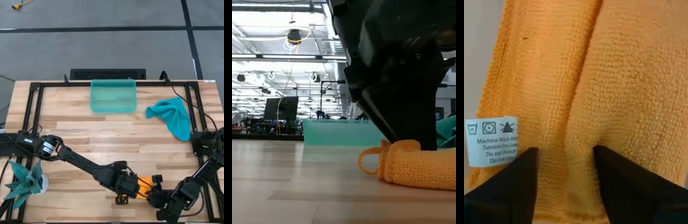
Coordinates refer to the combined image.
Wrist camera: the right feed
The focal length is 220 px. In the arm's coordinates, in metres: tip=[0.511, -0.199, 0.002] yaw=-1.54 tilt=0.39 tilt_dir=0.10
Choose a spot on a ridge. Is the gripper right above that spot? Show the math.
Ridge: pixel (564, 129)
Where the gripper would land: (564, 156)
Offset right in the image ≈ 0.000 m
Offset up in the image ≈ 0.013 m
Image right, in the arm's axes = (cos(yaw), sin(yaw)) = (cos(-1.54), sin(-1.54)) = (0.031, -1.000)
Image up, in the arm's axes = (-sin(yaw), cos(yaw)) = (1.000, 0.031)
Move = offset right · image right + offset up · image up = 0.000 · (0.031, -1.000) + 0.013 · (1.000, 0.031) = (0.013, 0.000) m
Target = tip + move = (0.511, -0.199) + (0.013, 0.000) = (0.524, -0.199) m
Distance to move = √(0.013² + 0.000²) = 0.013 m
Lined up (within 0.02 m)? 0.013 < 0.02, so yes
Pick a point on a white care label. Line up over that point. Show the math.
White care label: pixel (491, 141)
Where the gripper would land: (564, 156)
Offset right in the image ≈ -0.036 m
Offset up in the image ≈ 0.007 m
Image right, in the arm's axes = (cos(yaw), sin(yaw)) = (cos(-1.54), sin(-1.54)) = (0.031, -1.000)
Image up, in the arm's axes = (-sin(yaw), cos(yaw)) = (1.000, 0.031)
Move = offset right · image right + offset up · image up = -0.036 · (0.031, -1.000) + 0.007 · (1.000, 0.031) = (0.006, 0.036) m
Target = tip + move = (0.511, -0.199) + (0.006, 0.036) = (0.517, -0.163) m
Distance to move = √(0.006² + 0.036²) = 0.036 m
Already lined up (within 0.02 m)? 0.036 ≥ 0.02, so no
